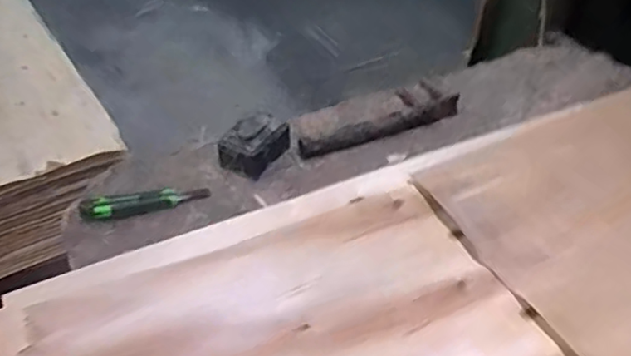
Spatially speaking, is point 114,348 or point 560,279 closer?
point 114,348

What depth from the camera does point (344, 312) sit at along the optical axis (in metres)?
0.79

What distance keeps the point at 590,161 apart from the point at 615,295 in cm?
24.0

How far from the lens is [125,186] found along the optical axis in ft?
3.24

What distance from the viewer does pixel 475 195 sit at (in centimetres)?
93.5

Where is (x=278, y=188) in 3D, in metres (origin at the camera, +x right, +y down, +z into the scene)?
(-0.059, 0.017, 1.016)

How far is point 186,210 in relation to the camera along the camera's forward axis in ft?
3.16

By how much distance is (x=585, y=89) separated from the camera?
1233 mm

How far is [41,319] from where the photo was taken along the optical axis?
0.74 meters

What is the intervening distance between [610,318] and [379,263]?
0.30 m

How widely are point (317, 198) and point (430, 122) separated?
30.0cm

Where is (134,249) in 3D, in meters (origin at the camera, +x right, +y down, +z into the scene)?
(-0.249, 0.099, 0.872)

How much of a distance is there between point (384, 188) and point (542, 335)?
0.987 ft

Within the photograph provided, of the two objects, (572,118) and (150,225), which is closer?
(150,225)

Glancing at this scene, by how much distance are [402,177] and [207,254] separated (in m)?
0.32

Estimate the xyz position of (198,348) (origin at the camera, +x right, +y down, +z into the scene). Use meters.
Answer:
(-0.135, 0.195, 0.731)

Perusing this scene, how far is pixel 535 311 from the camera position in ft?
2.67

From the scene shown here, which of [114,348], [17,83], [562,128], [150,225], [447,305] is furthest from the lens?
[17,83]

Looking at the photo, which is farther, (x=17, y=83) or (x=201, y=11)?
(x=201, y=11)

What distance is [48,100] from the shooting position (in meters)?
1.66

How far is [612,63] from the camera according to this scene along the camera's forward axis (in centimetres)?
127.8

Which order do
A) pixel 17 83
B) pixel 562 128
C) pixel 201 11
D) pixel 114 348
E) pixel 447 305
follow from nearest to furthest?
1. pixel 114 348
2. pixel 447 305
3. pixel 562 128
4. pixel 17 83
5. pixel 201 11

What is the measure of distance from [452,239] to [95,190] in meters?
0.55
